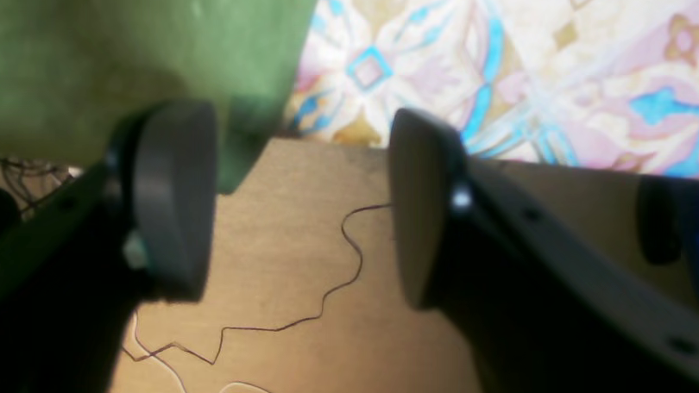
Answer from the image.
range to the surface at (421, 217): 95 mm
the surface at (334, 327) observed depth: 1139 mm
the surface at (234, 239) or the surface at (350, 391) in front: the surface at (234, 239)
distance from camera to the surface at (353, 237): 1035 mm
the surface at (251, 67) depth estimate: 149 mm
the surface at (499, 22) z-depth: 156 mm
